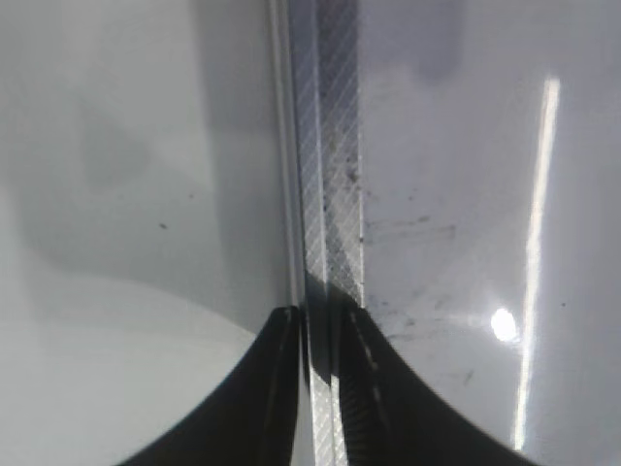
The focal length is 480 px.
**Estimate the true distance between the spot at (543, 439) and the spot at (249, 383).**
12.2 cm

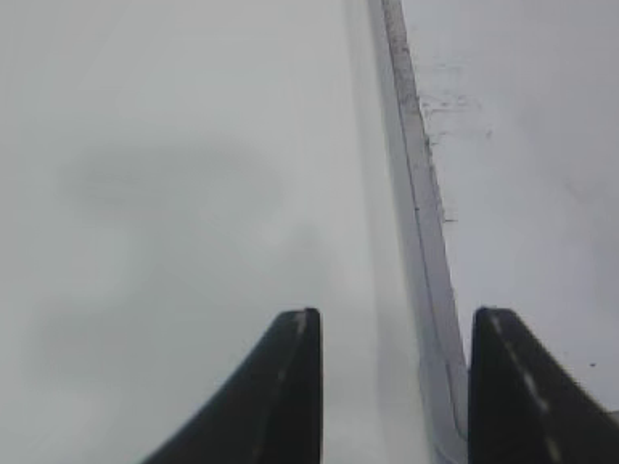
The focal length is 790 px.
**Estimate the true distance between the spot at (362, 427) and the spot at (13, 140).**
23.3 cm

